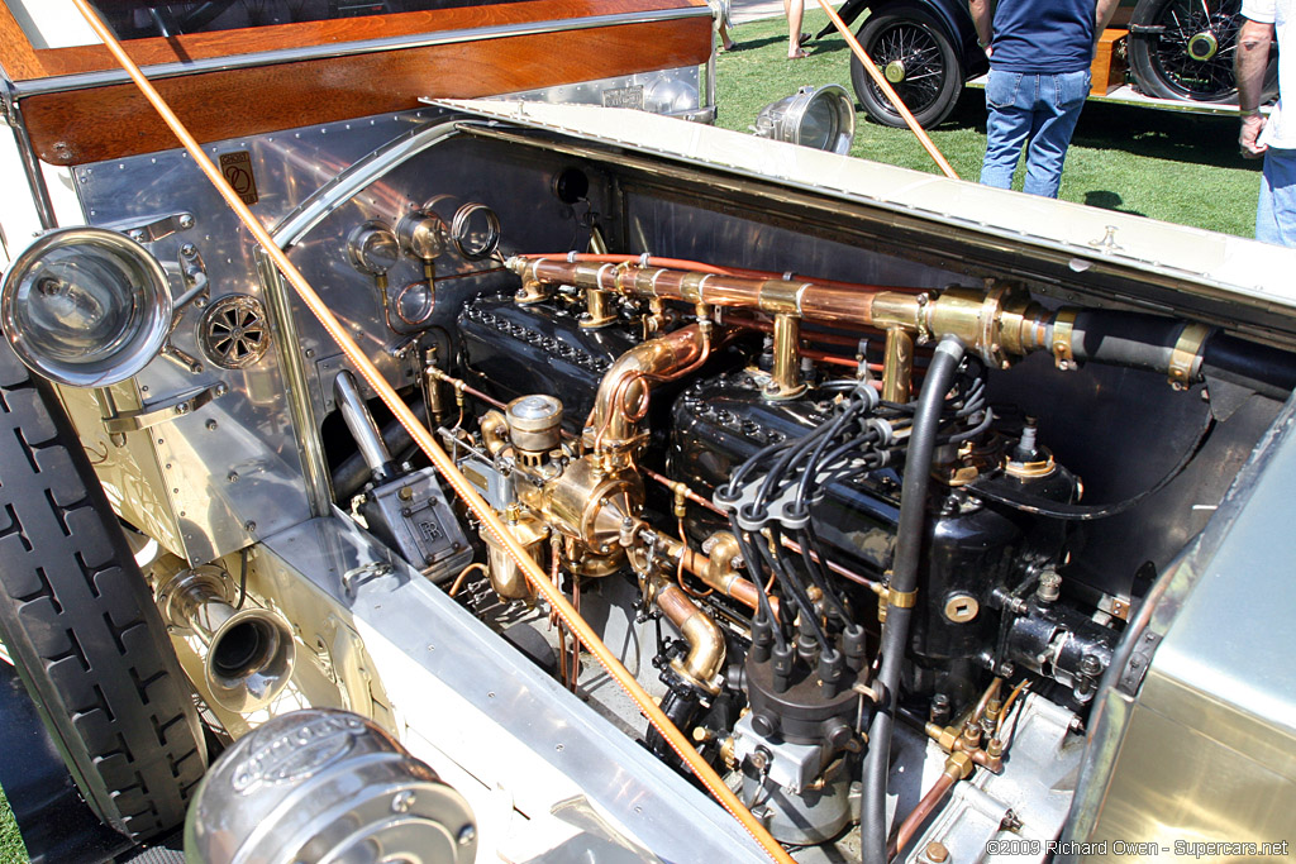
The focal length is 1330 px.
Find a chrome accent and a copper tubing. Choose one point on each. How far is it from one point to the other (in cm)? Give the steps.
Chrome accent: at (346, 48), depth: about 185.8 cm
Copper tubing: at (690, 265), depth: about 176.2 cm
Offset in the image plane: about 57.1 cm
Depth offset = 185.8 - 176.2 = 9.6 cm
Straight-line distance = sqrt(offset in the image plane^2 + depth offset^2) = sqrt(57.1^2 + 9.6^2) = 57.9 cm
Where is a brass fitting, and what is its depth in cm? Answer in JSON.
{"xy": [695, 636], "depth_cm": 166.1}
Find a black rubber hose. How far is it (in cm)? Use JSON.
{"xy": [1125, 338], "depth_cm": 133.1}
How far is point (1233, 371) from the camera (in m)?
1.28
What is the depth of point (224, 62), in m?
1.75
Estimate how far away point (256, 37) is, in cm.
180.1
